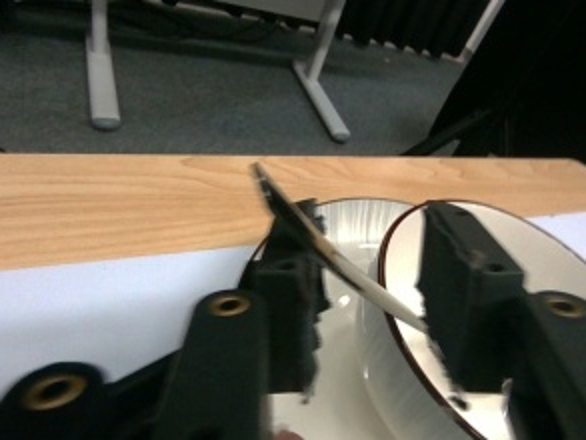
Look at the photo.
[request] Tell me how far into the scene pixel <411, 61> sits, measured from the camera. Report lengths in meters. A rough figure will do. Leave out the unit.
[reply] 2.30
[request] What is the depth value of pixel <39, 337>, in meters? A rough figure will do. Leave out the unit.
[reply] 0.17
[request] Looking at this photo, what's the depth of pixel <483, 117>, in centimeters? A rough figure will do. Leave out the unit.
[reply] 135
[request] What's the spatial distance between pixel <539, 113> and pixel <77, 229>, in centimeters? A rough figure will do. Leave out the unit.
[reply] 135
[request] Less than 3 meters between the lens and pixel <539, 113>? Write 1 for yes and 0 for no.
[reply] 1
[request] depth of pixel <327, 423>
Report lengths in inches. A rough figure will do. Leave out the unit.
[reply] 7
